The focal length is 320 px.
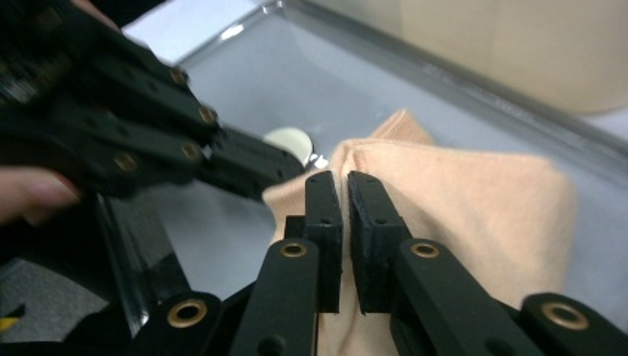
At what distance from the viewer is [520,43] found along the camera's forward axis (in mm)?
138

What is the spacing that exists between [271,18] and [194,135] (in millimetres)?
177

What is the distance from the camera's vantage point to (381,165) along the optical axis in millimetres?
93

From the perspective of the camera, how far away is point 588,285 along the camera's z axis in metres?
0.11

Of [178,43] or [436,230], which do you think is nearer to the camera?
[436,230]

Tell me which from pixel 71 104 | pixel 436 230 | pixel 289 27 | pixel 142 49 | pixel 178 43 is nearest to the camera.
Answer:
pixel 436 230

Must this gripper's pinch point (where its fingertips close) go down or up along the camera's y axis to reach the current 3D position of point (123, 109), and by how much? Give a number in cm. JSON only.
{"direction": "up", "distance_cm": 3.5}

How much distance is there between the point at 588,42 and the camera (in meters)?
0.12

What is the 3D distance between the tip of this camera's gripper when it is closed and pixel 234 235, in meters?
0.07

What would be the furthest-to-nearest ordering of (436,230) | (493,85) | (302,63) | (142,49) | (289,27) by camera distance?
(289,27) → (302,63) → (493,85) → (142,49) → (436,230)

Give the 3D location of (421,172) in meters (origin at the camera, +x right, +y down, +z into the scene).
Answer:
(0.031, -0.001, 0.091)

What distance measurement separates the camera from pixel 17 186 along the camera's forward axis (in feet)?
0.33

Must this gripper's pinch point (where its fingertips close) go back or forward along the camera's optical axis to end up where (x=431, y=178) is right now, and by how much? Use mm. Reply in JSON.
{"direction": "back", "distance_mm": 22}

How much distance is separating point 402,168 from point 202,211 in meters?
0.12

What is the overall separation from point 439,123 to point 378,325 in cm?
11.3

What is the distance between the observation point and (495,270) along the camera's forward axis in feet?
0.27

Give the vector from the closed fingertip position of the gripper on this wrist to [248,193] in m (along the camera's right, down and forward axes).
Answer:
(-0.037, 0.000, 0.028)

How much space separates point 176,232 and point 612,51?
20.0 cm

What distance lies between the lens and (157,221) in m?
0.18

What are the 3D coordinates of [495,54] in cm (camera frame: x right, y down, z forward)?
(8.6, -5.8, 15.0)

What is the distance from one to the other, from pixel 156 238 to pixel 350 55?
161 millimetres

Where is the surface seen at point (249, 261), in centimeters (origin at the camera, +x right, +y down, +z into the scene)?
(-2.9, 3.8, 14.7)

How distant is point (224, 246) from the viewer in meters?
0.15

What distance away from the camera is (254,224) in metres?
0.16

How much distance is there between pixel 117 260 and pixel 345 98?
152 mm

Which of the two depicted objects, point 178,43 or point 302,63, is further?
point 178,43

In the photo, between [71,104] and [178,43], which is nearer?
[71,104]
